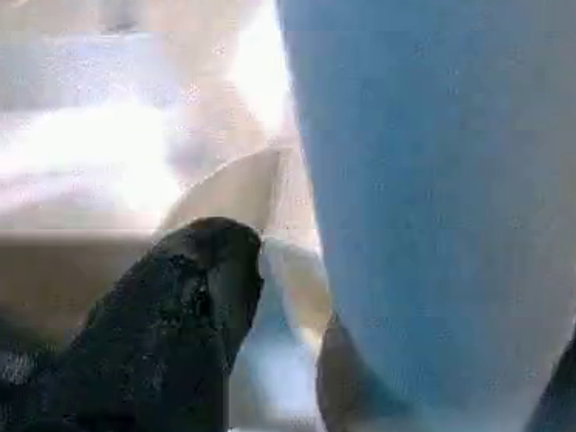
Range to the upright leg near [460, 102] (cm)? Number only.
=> 5.5
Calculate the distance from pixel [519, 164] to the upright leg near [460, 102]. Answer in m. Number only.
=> 0.010
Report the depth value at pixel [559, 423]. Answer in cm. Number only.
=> 8.9
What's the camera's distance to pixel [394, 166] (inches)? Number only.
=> 2.5
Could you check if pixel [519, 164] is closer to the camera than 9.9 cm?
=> yes
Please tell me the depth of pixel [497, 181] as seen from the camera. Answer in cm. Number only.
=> 6.1
